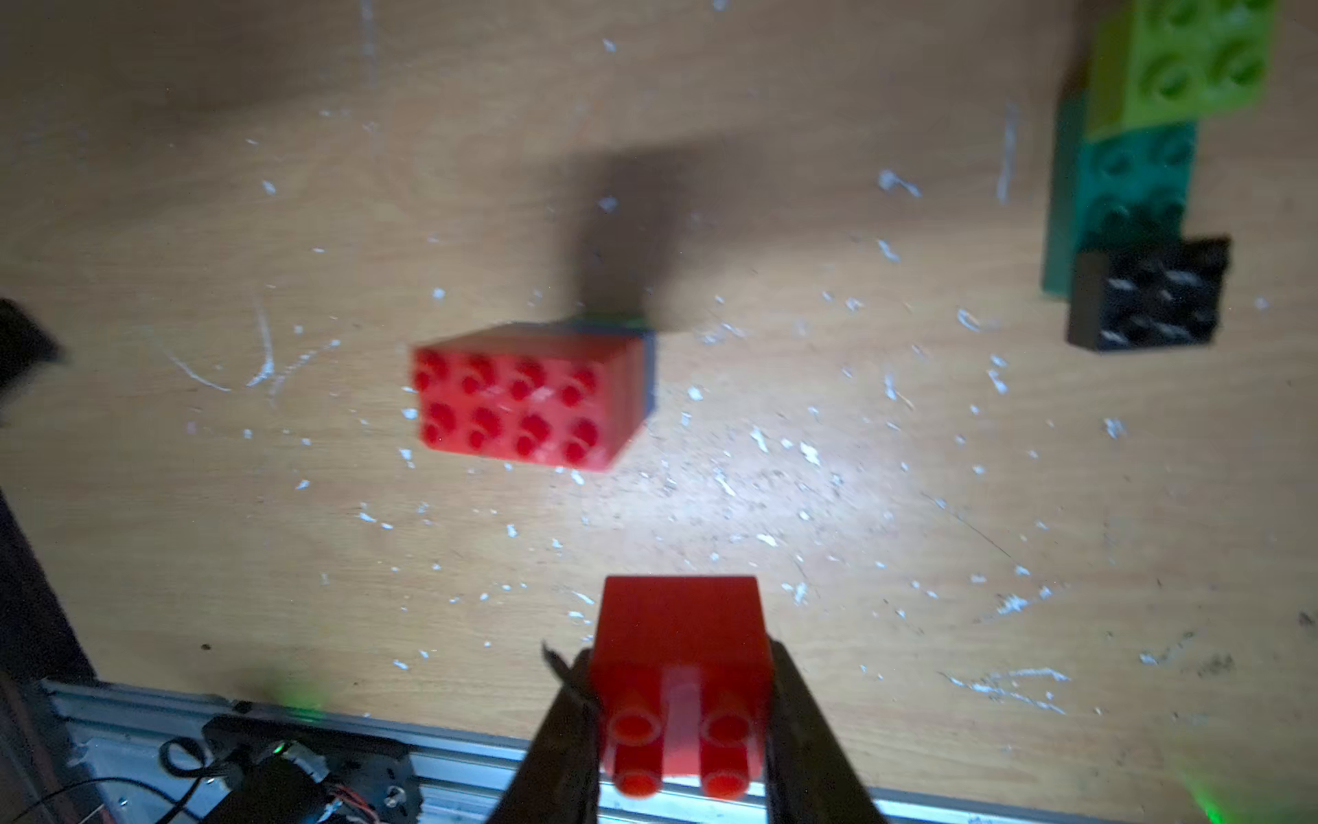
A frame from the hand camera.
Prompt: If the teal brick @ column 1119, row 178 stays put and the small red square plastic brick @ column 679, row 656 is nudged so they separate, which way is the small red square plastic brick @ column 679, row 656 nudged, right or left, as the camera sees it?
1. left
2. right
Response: 1.

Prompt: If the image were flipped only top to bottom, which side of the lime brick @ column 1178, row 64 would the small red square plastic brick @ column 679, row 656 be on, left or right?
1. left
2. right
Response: 1.

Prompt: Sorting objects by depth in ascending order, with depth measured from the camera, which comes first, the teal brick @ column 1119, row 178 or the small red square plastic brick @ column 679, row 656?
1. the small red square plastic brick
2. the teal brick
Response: 1.

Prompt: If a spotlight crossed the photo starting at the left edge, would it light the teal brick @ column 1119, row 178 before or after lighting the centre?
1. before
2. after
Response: 2.

